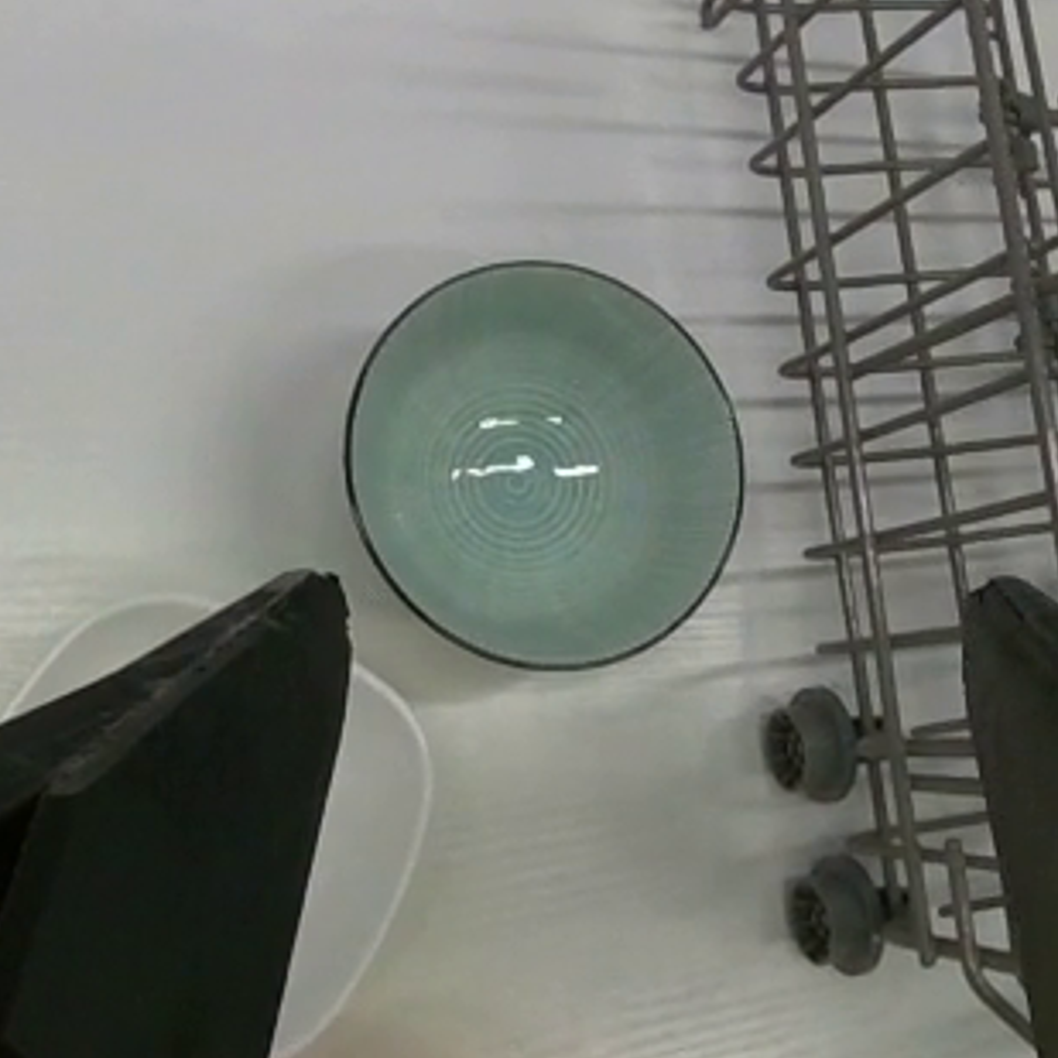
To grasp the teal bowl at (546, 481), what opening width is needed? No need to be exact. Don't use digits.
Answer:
Eleven centimetres
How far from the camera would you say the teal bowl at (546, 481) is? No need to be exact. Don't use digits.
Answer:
Forty centimetres
